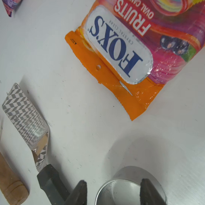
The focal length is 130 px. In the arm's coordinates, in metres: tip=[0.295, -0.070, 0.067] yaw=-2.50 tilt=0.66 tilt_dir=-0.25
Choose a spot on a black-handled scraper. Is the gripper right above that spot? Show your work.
Black-handled scraper: at (25, 113)
Where the gripper would land: (107, 183)
Error right in the picture ≈ -0.168 m
Error up in the picture ≈ 0.048 m
Picture right, in the arm's axes = (cos(yaw), sin(yaw)) = (cos(-2.50), sin(-2.50)) = (-0.801, -0.598)
Picture up, in the arm's axes = (-sin(yaw), cos(yaw)) = (0.598, -0.801)
Move = error right · picture right + error up · picture up = -0.168 · (-0.801, -0.598) + 0.048 · (0.598, -0.801) = (0.163, 0.062) m
New position = tip + move = (0.295, -0.070) + (0.163, 0.062) = (0.458, -0.008) m
Distance to move = √(0.163² + 0.062²) = 0.174 m
Lined up (within 0.02 m)? 0.174 ≥ 0.02, so no
